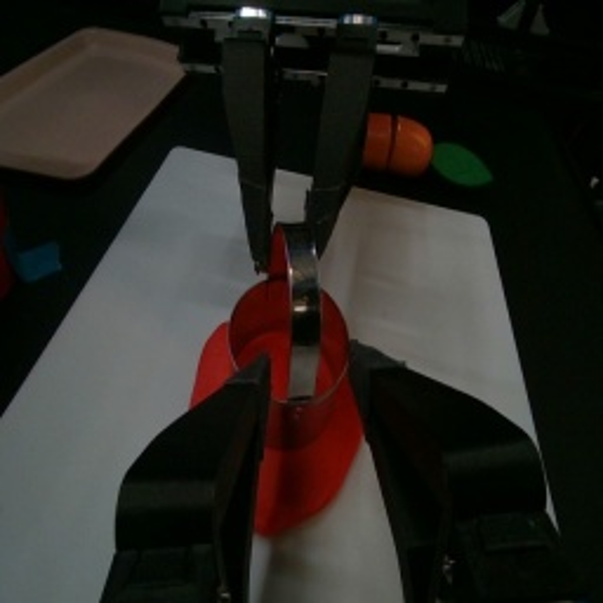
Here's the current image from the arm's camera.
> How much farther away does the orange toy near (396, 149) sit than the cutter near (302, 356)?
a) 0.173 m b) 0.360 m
a)
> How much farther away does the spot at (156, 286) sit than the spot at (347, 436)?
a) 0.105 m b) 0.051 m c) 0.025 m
b)
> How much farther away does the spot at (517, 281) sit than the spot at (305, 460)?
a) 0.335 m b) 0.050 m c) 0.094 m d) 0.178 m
c)
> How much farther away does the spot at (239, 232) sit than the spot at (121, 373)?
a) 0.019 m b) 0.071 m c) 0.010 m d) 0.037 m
b)
